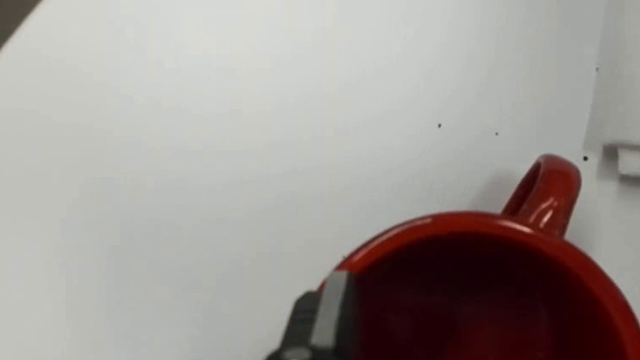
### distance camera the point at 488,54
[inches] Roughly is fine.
9 in

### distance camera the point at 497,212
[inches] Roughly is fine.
9 in

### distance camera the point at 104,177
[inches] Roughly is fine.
10 in

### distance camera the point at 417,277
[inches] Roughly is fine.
8 in

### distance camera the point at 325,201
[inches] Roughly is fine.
9 in

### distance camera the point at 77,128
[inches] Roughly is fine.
10 in

